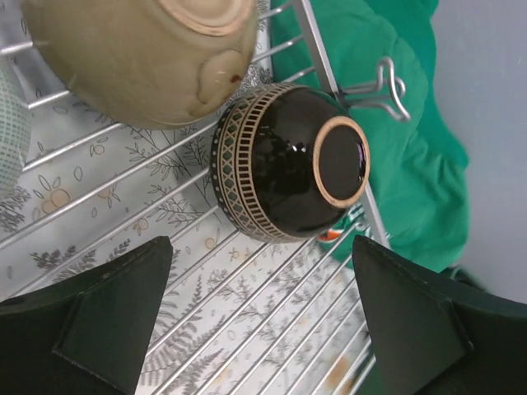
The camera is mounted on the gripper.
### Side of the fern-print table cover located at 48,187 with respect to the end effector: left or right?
To reach the fern-print table cover, the hand has to go left.

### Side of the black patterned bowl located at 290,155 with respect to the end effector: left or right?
To reach the black patterned bowl located at 290,155, the hand has to go right.

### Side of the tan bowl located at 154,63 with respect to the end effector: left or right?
To reach the tan bowl located at 154,63, the hand has to go left.

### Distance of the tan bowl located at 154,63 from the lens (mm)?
In camera coordinates, the tan bowl located at 154,63 has a depth of 131 millimeters.

